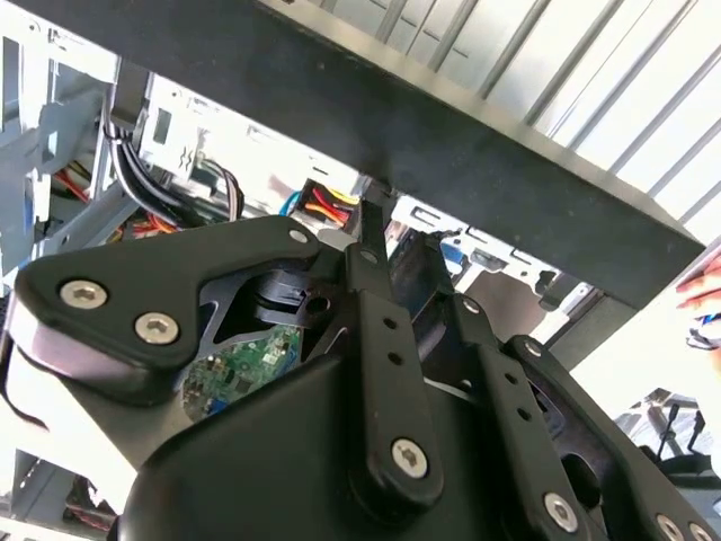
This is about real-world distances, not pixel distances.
As the crow flies, the spot at pixel [610, 407] to the spot at pixel [603, 221] is 40.5 centimeters.
Out of the spot at pixel [121, 294] and the spot at pixel [166, 26], closest to the camera is the spot at pixel [121, 294].
The spot at pixel [610, 407] has a depth from the camera of 48.7 centimeters.
Along the camera's viewing axis, the spot at pixel [603, 221] is 17.0 centimeters out.
Relative to the camera, the spot at pixel [301, 53] is deeper than the spot at pixel [473, 423] by 5.7 centimeters.
The camera sees the spot at pixel [159, 133] at a depth of 27.7 centimeters.
Measured point to point, the spot at pixel [121, 294] and the spot at pixel [473, 423] are 6.7 centimeters apart.
Going straight from the spot at pixel [166, 26] to the spot at pixel [159, 133] covers 15.1 centimeters.
